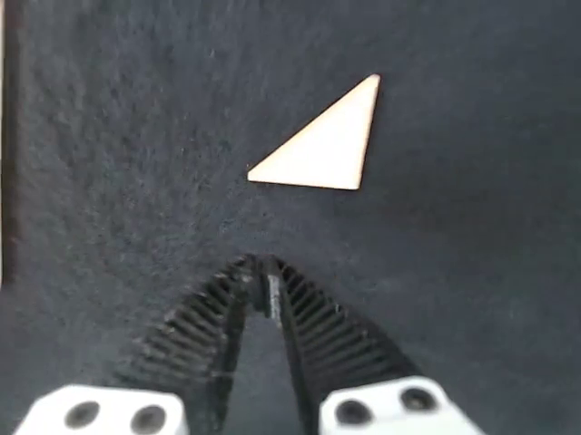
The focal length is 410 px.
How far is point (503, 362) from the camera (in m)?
0.175
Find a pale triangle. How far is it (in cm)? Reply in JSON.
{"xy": [326, 143], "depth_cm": 13.5}
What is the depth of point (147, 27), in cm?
12.2
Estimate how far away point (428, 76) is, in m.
0.127
